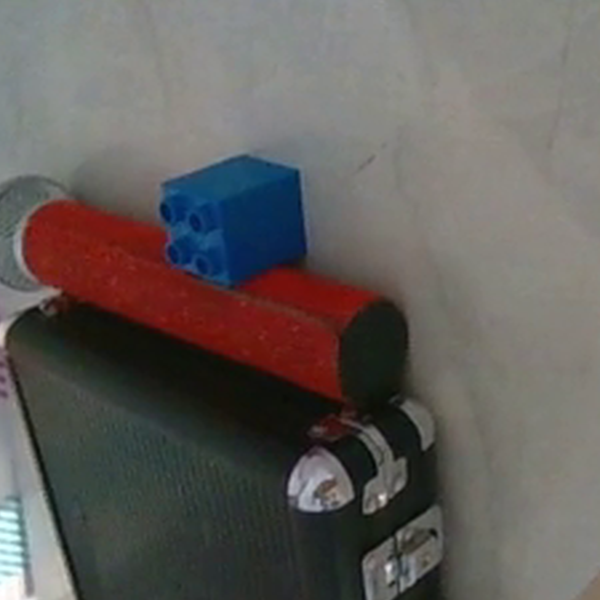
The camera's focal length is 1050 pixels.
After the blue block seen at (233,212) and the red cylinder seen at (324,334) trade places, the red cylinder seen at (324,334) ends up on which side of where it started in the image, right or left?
Left.
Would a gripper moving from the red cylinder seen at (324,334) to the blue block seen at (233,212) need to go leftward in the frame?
Yes.
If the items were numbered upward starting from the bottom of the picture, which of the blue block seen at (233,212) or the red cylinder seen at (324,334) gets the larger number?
The blue block.
